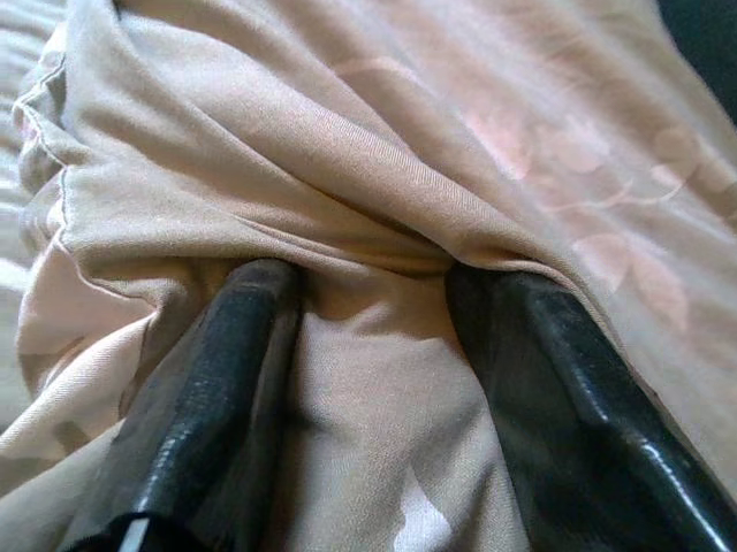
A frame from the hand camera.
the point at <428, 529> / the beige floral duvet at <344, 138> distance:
0.068 m
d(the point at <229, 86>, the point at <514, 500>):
0.098 m
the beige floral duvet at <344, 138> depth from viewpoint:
0.089 m
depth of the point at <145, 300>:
0.084 m
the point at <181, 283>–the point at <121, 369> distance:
0.018 m
